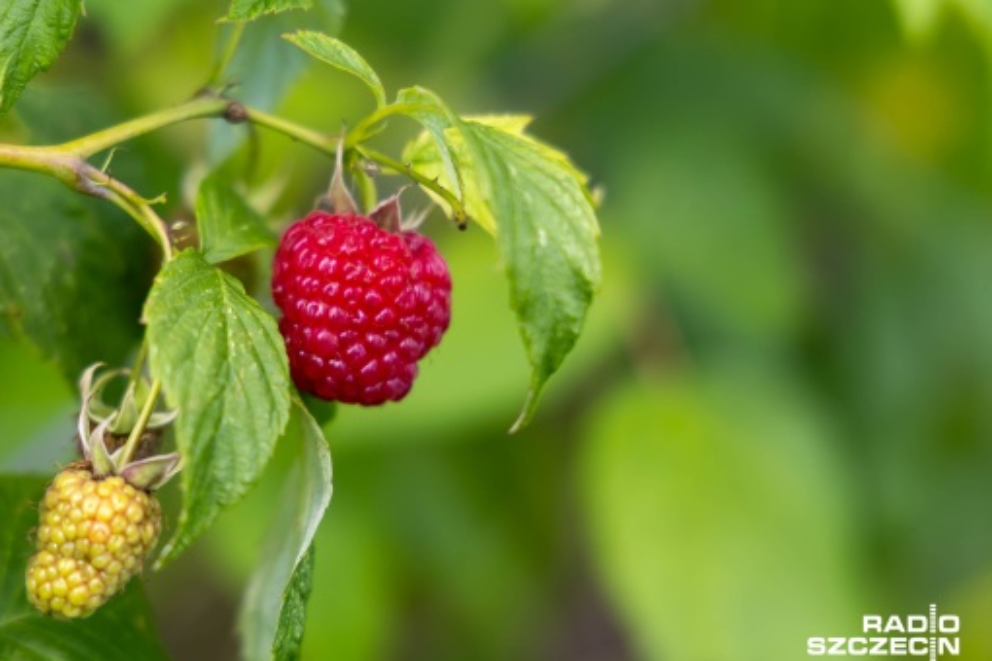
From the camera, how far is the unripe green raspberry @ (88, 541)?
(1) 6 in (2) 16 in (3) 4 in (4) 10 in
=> (4)
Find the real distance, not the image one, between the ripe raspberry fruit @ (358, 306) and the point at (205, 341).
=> 1 in
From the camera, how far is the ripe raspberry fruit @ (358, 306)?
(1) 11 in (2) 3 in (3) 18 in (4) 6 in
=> (1)
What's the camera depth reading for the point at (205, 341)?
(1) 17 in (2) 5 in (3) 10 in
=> (3)
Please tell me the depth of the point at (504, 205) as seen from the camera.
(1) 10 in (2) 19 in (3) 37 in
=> (1)
